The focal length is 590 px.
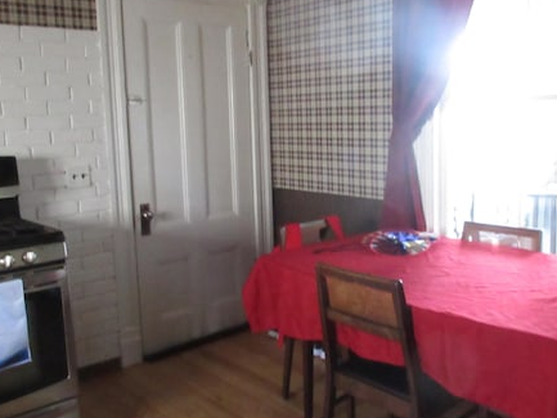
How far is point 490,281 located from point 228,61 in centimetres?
223

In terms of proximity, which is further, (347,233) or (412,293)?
(347,233)

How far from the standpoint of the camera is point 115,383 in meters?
3.20

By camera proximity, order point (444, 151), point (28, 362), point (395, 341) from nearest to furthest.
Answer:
point (395, 341) < point (28, 362) < point (444, 151)

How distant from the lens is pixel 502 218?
3.07 metres

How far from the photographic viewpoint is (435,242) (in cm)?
269

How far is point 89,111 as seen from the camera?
10.2 feet

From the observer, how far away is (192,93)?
3.52 meters

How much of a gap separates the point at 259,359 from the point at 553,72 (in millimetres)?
2168

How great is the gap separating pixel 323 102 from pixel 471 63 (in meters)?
0.91

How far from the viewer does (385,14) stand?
10.1 feet

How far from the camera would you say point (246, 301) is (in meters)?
2.66

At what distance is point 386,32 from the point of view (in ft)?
10.1

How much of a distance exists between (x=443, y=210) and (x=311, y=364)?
3.50 ft

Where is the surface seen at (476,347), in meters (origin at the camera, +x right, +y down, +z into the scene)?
(0.58, 0.41, 1.73)

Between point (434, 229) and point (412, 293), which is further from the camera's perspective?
point (434, 229)

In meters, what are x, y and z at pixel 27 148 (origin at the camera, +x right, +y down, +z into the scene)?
(-1.24, -0.30, 2.94)

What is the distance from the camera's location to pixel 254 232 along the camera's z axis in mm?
3921

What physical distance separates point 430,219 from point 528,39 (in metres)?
1.00

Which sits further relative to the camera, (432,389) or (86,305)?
(86,305)

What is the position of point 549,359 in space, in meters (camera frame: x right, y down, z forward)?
(0.72, 0.40, 1.56)

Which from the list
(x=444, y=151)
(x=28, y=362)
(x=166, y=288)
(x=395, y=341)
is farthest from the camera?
(x=166, y=288)

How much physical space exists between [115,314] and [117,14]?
5.38 feet
